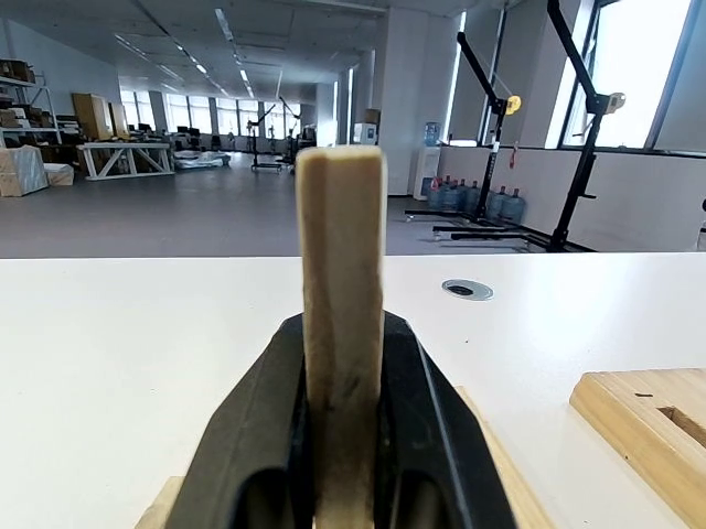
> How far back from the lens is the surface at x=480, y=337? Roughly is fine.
0.30 m.
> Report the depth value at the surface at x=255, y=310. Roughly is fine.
0.32 m.
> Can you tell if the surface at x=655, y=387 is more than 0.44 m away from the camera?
Nope.
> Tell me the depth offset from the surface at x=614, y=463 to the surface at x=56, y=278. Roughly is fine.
0.18 m.
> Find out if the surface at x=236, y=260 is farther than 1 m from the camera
Nope.
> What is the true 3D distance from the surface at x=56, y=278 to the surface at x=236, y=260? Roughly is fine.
0.19 m.
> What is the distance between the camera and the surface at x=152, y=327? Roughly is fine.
0.29 m.
